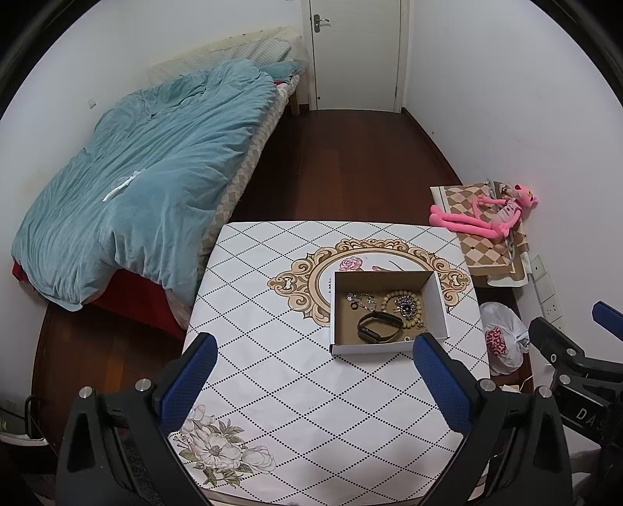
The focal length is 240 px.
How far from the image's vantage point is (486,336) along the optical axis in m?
0.655

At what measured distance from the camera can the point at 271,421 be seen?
12.47 inches

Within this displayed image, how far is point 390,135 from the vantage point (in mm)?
1704

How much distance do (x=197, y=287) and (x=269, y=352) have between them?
0.714 ft

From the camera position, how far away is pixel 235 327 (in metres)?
0.411

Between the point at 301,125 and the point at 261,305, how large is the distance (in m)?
1.938

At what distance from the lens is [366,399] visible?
33.1cm

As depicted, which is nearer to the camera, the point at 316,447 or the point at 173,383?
the point at 173,383

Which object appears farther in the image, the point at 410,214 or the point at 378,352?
the point at 410,214

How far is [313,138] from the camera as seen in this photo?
5.536 ft

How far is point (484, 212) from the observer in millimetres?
841

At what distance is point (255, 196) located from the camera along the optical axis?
51.47 inches

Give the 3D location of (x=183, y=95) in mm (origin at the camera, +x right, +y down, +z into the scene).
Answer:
(-944, -1227, 1213)

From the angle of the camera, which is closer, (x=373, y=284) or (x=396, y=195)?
(x=373, y=284)

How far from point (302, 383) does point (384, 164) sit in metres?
1.477

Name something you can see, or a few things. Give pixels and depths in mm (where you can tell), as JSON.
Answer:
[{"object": "table", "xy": [273, 374], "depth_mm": 362}, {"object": "pink plush toy", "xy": [495, 214], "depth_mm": 791}, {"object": "teal duvet", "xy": [148, 167]}, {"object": "black band", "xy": [380, 326]}, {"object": "silver chain", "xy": [360, 300]}, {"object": "wooden bead bracelet", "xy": [417, 311]}]

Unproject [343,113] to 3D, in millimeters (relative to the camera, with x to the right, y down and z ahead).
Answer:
(293, -1502, 2012)

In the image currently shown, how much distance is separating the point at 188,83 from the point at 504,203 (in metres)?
2.077
